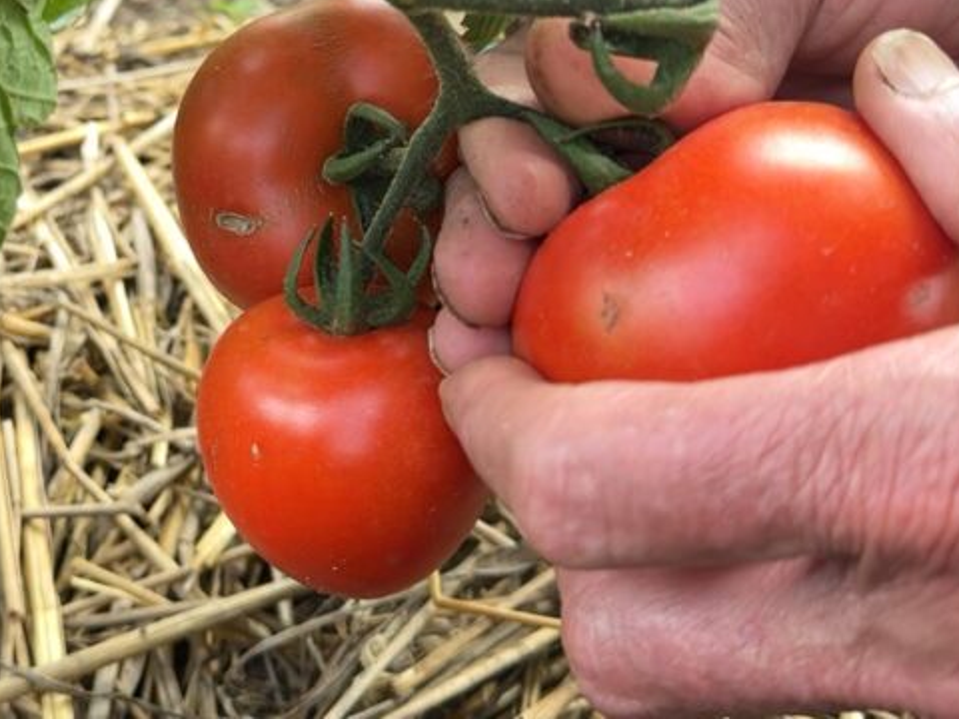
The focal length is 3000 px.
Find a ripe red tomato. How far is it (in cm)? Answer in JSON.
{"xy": [738, 254], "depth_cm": 52.7}
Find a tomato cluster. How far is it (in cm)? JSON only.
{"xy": [296, 382], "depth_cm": 59.6}
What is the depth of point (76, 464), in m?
0.815
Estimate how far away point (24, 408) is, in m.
0.835
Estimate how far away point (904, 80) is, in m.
0.561
